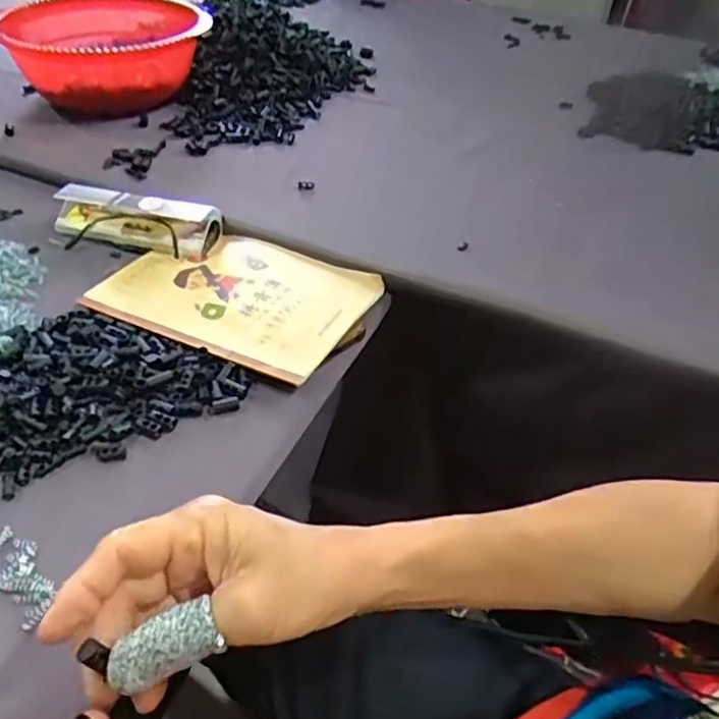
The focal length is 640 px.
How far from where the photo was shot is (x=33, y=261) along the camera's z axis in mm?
577

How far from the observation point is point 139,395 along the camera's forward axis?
448 millimetres

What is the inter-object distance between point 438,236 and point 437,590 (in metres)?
0.867

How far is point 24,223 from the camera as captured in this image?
24.72 inches

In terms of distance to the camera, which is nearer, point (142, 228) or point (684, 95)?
point (142, 228)

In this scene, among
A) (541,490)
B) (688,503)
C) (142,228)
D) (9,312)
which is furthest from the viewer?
(541,490)

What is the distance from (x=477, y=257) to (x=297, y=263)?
0.622 metres

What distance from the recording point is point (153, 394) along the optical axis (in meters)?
0.450

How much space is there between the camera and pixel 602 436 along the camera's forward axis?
583 mm

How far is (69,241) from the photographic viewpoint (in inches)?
23.72

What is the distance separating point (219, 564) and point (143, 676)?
0.160 feet

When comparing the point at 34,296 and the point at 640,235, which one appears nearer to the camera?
the point at 34,296

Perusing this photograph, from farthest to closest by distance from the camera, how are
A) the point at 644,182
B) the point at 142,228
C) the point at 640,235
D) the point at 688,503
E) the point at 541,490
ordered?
1. the point at 640,235
2. the point at 644,182
3. the point at 541,490
4. the point at 142,228
5. the point at 688,503

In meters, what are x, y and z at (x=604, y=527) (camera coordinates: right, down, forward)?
(0.126, 0.086, 0.331)

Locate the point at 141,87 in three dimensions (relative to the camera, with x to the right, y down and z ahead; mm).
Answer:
(-254, -317, 749)

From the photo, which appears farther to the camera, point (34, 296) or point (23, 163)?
point (23, 163)

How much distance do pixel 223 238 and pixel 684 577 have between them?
1.523ft

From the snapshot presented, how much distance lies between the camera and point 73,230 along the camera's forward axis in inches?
23.83

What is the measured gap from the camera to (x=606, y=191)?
899 mm

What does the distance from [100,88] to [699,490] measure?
70.2cm

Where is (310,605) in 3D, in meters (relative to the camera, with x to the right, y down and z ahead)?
(-0.020, 0.100, 0.262)

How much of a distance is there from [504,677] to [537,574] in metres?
0.130

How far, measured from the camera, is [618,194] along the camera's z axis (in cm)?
89.3
